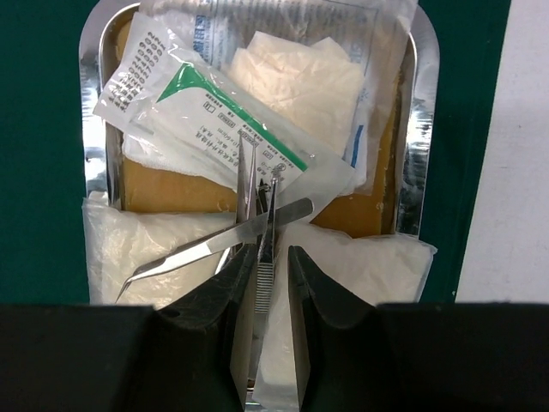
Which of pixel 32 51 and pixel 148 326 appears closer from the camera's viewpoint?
pixel 148 326

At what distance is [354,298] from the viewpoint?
8.6cm

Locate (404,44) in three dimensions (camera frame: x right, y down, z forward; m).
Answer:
(0.065, -0.080, 0.166)

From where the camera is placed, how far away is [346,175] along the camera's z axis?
17.9 centimetres

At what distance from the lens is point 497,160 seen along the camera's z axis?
0.194 meters

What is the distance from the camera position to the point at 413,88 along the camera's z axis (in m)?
0.174

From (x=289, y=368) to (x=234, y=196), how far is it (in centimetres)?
10.4

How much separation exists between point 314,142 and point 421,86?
0.063 m

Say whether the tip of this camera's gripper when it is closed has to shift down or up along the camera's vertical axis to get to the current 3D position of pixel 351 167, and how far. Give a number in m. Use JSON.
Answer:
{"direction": "up", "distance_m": 0.038}

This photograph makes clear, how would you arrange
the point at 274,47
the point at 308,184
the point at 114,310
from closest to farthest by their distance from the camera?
the point at 114,310
the point at 274,47
the point at 308,184

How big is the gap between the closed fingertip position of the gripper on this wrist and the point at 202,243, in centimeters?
5.3

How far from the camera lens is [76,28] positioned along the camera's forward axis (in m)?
0.187

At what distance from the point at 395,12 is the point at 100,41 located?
0.496 feet

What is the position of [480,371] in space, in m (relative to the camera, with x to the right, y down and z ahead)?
(0.018, 0.015, 0.029)

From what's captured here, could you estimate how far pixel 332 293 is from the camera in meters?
0.088

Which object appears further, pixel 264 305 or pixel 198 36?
pixel 264 305

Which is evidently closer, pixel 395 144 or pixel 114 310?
pixel 114 310

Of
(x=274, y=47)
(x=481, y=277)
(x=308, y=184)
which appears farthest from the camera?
(x=481, y=277)

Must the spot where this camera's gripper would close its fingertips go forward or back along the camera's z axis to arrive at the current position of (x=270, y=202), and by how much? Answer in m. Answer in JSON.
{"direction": "forward", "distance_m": 0.034}

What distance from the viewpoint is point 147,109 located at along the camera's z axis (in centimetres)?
16.9

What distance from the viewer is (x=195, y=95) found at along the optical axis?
162mm

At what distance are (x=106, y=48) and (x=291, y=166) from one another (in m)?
0.117

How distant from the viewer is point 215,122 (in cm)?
16.9

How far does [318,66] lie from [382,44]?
34 millimetres

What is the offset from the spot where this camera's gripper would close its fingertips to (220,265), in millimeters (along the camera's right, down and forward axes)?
(-27, 17, 48)

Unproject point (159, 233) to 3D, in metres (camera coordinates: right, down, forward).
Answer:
(-0.065, 0.016, 0.192)

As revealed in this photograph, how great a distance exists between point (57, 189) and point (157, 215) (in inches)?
2.69
